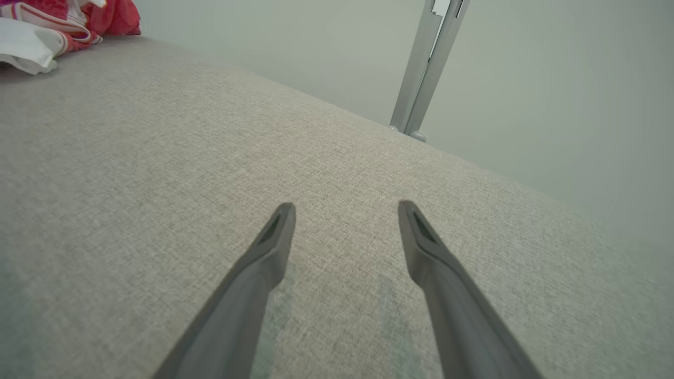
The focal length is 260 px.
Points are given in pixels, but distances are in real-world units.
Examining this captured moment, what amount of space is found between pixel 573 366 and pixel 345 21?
592mm

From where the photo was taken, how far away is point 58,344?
0.271ft

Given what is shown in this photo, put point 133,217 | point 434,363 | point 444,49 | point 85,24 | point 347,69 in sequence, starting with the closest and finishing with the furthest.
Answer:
point 434,363 → point 133,217 → point 85,24 → point 444,49 → point 347,69

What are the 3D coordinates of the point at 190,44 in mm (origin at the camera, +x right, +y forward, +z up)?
(-431, 747, 421)

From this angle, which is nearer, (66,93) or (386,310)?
(386,310)

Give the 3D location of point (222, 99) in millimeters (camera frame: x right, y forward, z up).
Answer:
(-111, 249, 85)

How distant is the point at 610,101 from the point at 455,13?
11.11 inches

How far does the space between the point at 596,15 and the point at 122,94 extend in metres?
0.60

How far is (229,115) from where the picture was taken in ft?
0.74

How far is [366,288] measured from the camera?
117 mm

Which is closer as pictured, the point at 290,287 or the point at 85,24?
the point at 290,287

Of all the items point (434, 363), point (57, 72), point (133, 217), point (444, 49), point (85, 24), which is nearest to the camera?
point (434, 363)

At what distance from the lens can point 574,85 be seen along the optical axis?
0.40 metres

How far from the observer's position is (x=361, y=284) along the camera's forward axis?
0.388ft

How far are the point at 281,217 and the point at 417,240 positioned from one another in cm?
4.8

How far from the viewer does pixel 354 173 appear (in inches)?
7.30

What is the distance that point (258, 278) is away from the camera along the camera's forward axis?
73 mm

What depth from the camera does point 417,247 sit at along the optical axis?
0.262 feet

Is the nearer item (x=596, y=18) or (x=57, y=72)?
(x=57, y=72)

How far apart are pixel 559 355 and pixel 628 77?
1.590ft

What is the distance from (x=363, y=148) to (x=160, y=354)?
0.18m

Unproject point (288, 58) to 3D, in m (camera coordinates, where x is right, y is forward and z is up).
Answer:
(-0.119, 0.622, 0.313)

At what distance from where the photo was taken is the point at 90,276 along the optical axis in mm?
102
